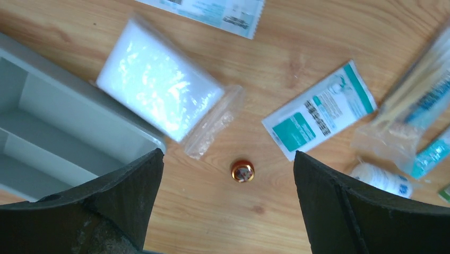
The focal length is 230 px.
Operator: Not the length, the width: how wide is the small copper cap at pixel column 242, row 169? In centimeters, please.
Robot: 2.6 centimeters
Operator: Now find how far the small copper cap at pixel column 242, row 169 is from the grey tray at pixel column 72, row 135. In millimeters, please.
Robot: 185 millimeters
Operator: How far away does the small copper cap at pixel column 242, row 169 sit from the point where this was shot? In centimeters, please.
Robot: 25.0 centimeters
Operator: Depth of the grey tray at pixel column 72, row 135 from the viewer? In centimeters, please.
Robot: 24.1 centimeters
